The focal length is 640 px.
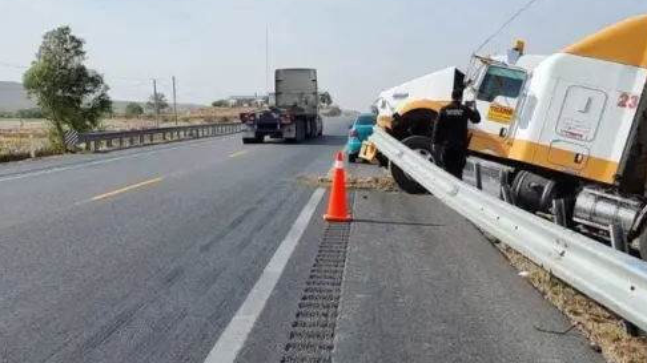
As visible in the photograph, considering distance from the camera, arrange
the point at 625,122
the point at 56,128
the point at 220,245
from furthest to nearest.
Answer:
1. the point at 56,128
2. the point at 625,122
3. the point at 220,245

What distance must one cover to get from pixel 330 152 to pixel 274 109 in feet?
21.4

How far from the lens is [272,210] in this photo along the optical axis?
32.3ft

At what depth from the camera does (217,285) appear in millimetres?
5560

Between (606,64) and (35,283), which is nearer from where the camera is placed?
(35,283)

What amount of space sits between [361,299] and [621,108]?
5360 mm

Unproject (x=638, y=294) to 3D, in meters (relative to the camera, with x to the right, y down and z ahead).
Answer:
(1.81, 0.66, 3.67)

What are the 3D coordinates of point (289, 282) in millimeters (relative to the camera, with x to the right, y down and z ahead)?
(-307, 917, 5723)

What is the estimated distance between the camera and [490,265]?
22.3 feet

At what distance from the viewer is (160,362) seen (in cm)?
382

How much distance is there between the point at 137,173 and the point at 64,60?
32.1 meters

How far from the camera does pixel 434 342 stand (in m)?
4.30

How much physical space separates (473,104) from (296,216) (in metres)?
4.05

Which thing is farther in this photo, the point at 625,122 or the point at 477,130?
the point at 477,130

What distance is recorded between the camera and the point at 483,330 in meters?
4.60

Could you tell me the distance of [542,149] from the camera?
9.31m

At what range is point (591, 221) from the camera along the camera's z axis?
8831mm

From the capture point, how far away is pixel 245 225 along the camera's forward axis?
8.54 metres

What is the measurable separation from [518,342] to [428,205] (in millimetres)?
6908

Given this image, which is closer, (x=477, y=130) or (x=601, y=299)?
(x=601, y=299)

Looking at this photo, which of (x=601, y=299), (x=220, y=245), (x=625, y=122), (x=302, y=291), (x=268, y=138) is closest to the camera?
(x=601, y=299)

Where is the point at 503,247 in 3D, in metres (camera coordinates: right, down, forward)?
(2.20, 0.82, 7.81)

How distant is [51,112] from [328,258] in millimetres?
42190
